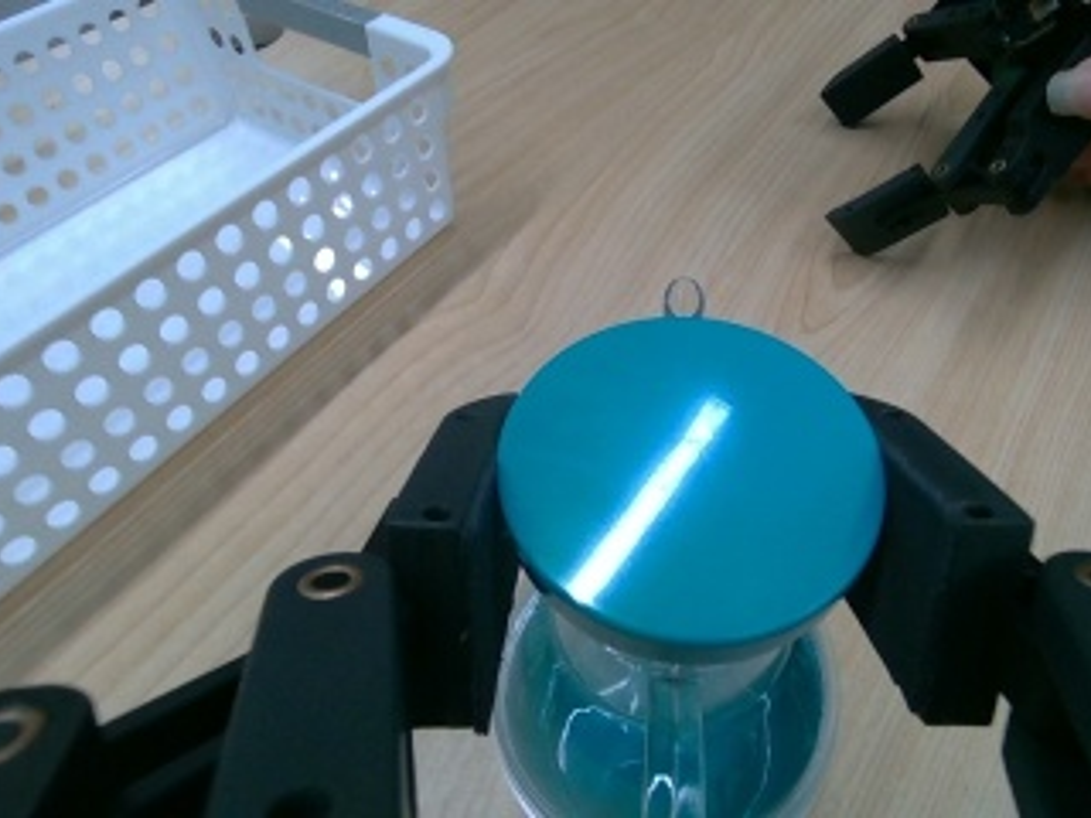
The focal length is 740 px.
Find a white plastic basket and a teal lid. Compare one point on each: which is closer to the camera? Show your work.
White plastic basket: at (144, 202), depth ≈ 33.2 cm
Teal lid: at (690, 472), depth ≈ 8.1 cm
Depths: 8.1 < 33.2
Answer: teal lid
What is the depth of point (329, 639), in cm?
6.1
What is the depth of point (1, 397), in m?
0.188
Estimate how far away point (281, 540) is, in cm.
22.9
